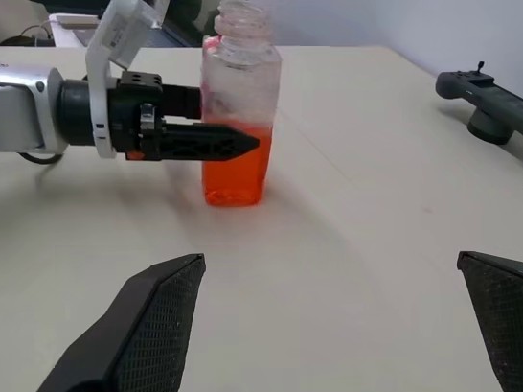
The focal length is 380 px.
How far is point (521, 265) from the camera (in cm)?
8.4
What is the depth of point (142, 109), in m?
0.28
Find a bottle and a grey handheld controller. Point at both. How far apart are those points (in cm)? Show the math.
Bottle: pixel (240, 64), depth: about 27.7 cm
Grey handheld controller: pixel (503, 114), depth: about 52.2 cm
Gap in the image plane: about 33.3 cm
Depth gap = 52.2 - 27.7 = 24.5 cm
Distance = sqrt(gap in the image plane^2 + depth gap^2) = sqrt(33.3^2 + 24.5^2) = 41.3 cm
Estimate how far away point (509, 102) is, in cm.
54.5
